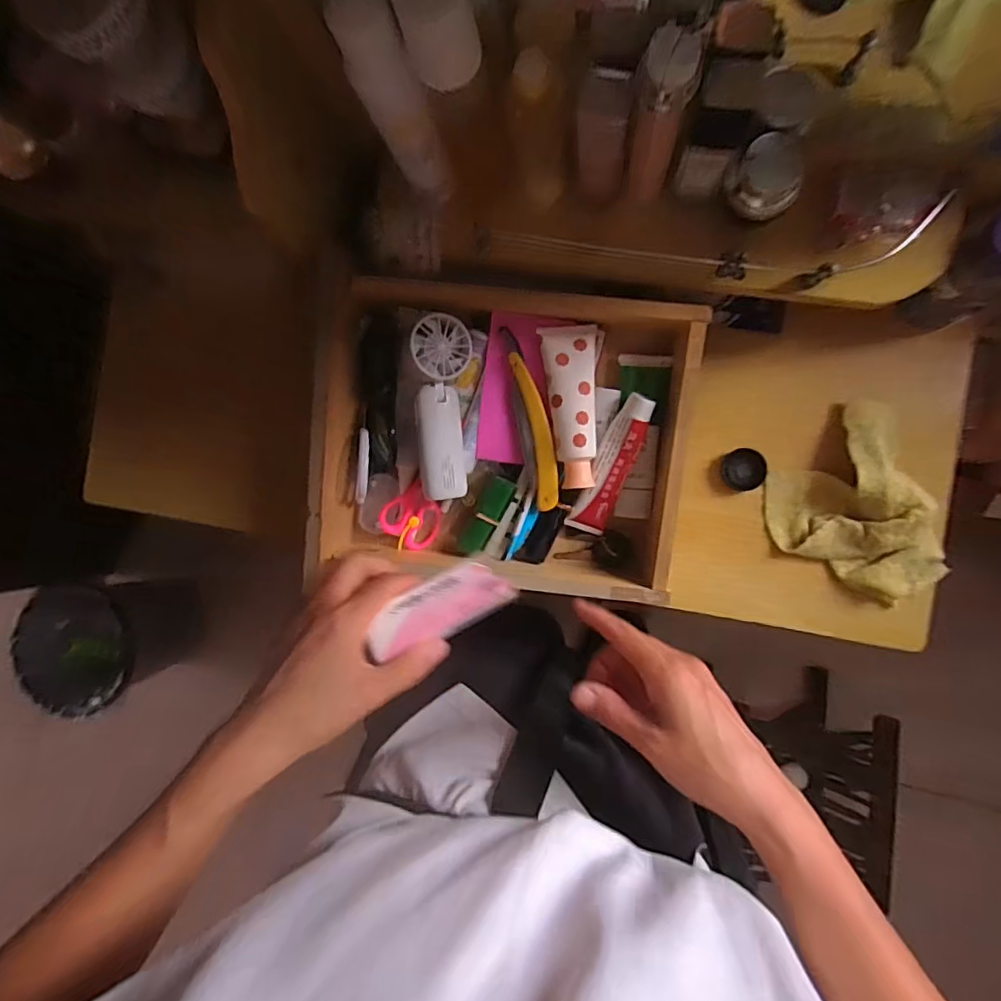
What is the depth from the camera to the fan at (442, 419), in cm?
48.8
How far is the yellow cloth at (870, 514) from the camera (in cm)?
50.8
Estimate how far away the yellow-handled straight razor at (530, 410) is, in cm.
50.1
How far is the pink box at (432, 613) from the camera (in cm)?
35.1
